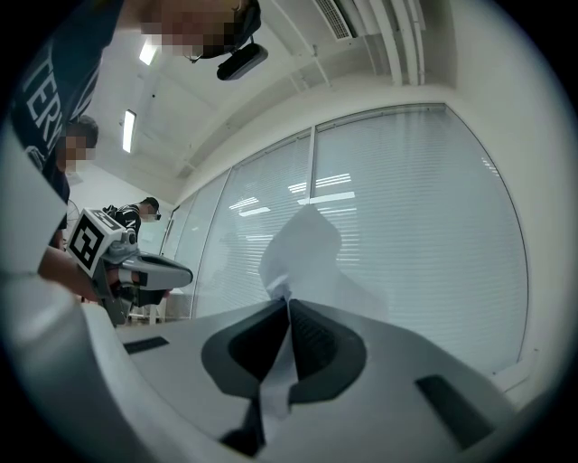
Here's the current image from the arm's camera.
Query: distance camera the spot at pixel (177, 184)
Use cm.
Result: 338.1 cm
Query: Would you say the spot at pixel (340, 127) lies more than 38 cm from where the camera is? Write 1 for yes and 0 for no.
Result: 1
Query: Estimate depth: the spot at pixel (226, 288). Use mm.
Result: 880 mm
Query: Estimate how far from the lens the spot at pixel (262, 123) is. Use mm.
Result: 1654 mm
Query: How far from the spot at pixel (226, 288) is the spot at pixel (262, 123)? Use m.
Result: 2.104 m
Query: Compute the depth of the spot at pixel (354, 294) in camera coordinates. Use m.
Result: 0.474 m
